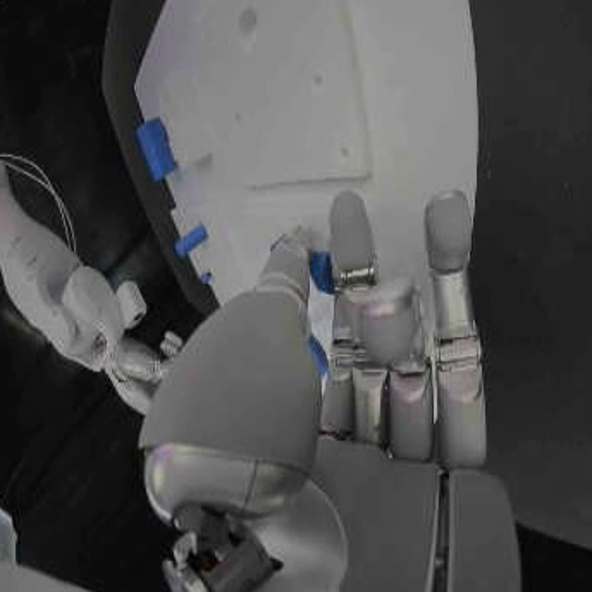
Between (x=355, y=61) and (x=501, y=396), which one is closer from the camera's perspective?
(x=355, y=61)

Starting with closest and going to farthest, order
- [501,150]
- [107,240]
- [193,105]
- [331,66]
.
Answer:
[501,150], [331,66], [193,105], [107,240]

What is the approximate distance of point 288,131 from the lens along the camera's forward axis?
13.1 centimetres

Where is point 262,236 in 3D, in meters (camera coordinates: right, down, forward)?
(-0.031, -0.044, 0.212)

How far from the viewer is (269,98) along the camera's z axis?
127 millimetres

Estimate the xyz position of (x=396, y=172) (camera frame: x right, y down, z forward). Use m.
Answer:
(0.051, -0.051, 0.108)

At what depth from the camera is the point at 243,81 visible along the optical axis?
0.130 meters

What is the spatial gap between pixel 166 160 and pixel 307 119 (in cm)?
20.2

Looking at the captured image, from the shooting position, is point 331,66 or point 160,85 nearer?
point 331,66

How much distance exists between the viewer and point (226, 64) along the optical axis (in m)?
0.130

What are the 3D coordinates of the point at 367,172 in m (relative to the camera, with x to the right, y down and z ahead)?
(0.038, -0.053, 0.116)

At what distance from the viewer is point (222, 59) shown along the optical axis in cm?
12.9

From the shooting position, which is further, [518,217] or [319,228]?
[319,228]

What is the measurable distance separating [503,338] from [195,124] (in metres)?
0.281

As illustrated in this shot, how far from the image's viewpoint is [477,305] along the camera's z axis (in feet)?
0.391

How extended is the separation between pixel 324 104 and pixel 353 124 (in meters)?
0.019

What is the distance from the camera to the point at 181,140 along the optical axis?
213 mm

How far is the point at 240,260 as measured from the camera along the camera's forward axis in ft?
0.860

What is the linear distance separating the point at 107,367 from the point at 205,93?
13.52 inches

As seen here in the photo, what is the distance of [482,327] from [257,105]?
189 millimetres

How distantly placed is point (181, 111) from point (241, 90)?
0.098 metres

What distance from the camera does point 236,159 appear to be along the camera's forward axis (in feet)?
0.573

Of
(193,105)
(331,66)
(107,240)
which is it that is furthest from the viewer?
(107,240)
